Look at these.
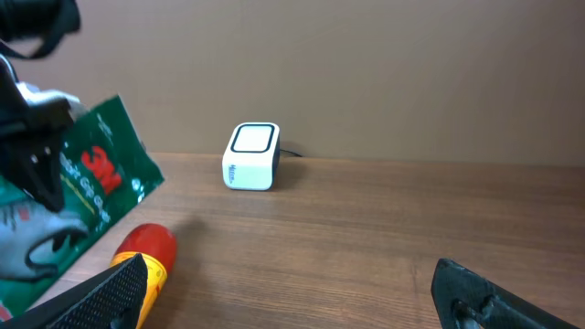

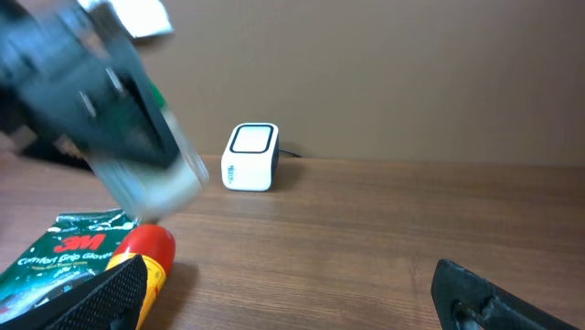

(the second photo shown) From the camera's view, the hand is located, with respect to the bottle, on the right.
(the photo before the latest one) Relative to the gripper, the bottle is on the left.
